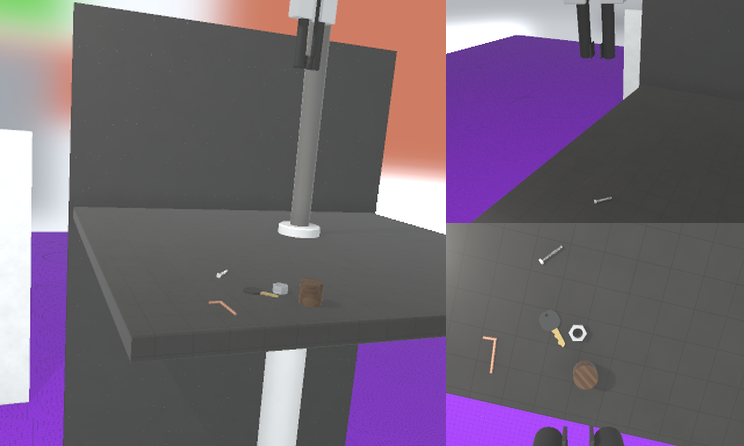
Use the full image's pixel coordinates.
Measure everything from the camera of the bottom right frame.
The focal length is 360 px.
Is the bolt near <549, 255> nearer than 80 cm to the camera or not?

yes

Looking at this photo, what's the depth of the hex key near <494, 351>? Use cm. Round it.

44

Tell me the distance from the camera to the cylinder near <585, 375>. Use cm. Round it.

43

